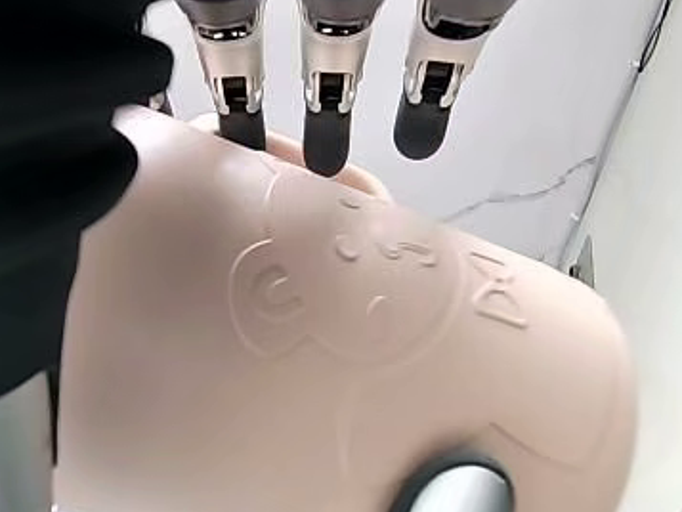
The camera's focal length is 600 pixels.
What depth would a depth sensor at the camera report for the spot at [524, 409]? Use centimetres. Answer in a sentence. -> Relative to the camera, the spot at [524, 409] sits at a depth of 11.2 centimeters.
In this picture, how far from the camera is the spot at [356, 31]? Use centimetres. Answer in a sentence. -> From the lens, the spot at [356, 31] is about 13.5 centimeters away.
What is the depth value of the spot at [186, 465]? Use centimetres. Answer in a sentence. -> The distance from the camera to the spot at [186, 465] comes out to 10.2 centimeters.
How far from the camera would you say the spot at [545, 493] is? Use centimetres. Answer in a sentence. -> Measured from the camera, the spot at [545, 493] is 11.0 centimeters away.
Where along the depth axis is the spot at [501, 501], counting from the camera? Use centimetres. Answer in a sentence. -> The range from the camera to the spot at [501, 501] is 9.9 centimeters.
How far into the scene is the spot at [170, 163], counting from the camera? Use centimetres. Answer in a sentence. -> The camera is separated from the spot at [170, 163] by 10.8 centimeters.
Calculate the distance from the spot at [524, 409] to the spot at [170, 163]. Use centimetres. Answer in a sentence. -> From the spot at [524, 409] to the spot at [170, 163] it is 7.8 centimeters.
